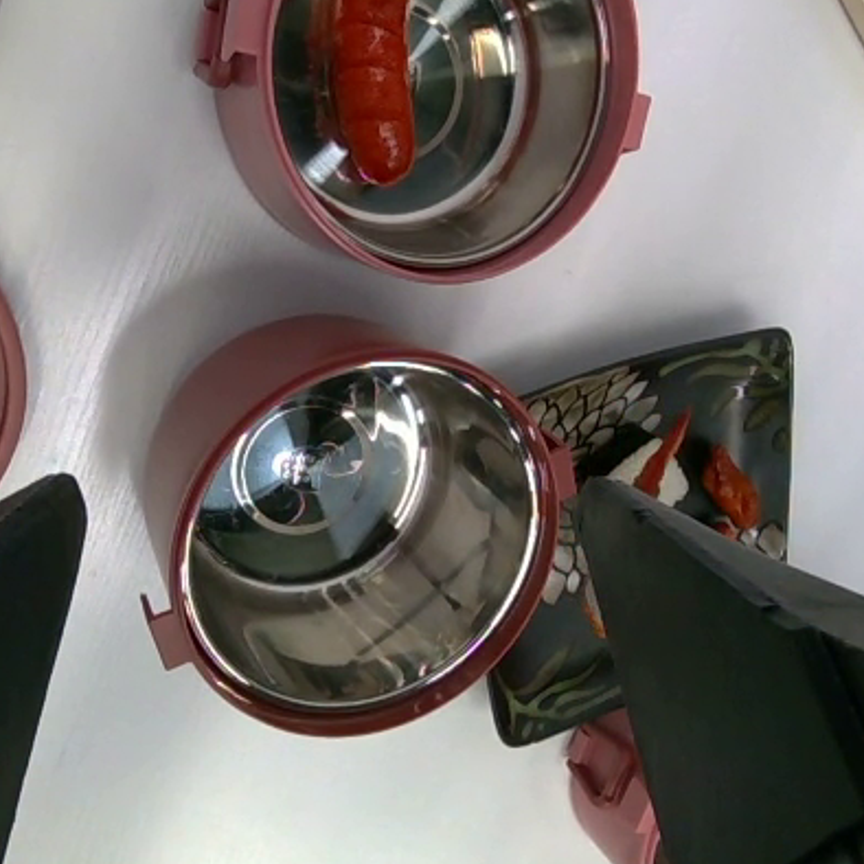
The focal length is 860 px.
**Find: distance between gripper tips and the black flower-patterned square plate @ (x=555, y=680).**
349 mm

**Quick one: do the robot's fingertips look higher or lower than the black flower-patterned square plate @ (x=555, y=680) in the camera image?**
higher

